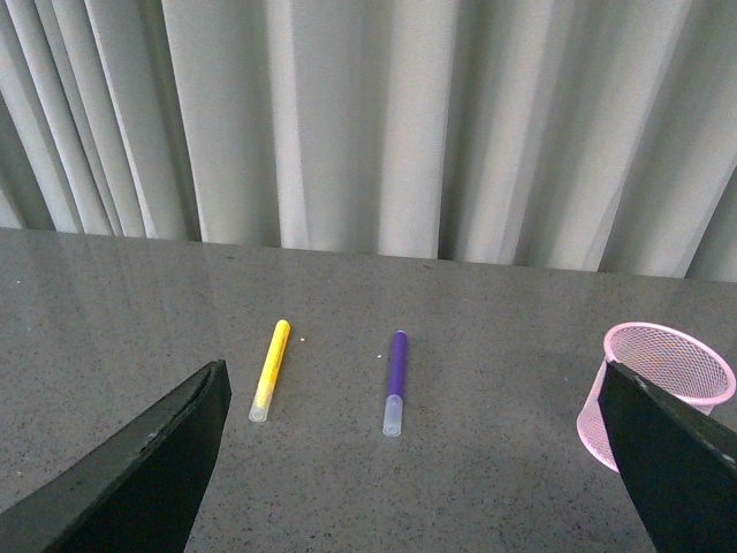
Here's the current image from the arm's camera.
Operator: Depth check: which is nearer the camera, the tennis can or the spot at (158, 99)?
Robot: I can't tell, because I don't see any tennis can.
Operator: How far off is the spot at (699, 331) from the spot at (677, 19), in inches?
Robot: 14.0 inches
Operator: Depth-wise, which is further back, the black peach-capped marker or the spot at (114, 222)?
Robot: I'd need a view that shows the black peach-capped marker, and this one doesn't.
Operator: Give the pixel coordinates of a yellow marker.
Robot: (271, 369)
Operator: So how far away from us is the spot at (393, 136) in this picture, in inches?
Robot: 23.3 inches
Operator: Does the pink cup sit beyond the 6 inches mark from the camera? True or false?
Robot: true
